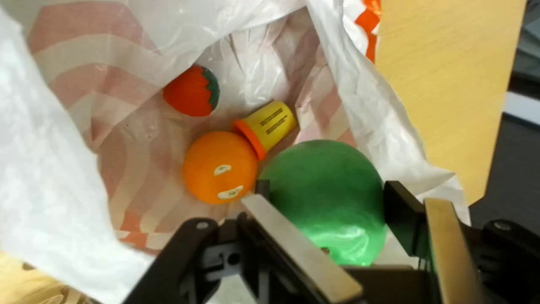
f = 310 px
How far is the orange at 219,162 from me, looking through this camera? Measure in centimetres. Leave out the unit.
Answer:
30.9
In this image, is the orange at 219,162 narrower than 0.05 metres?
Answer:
no
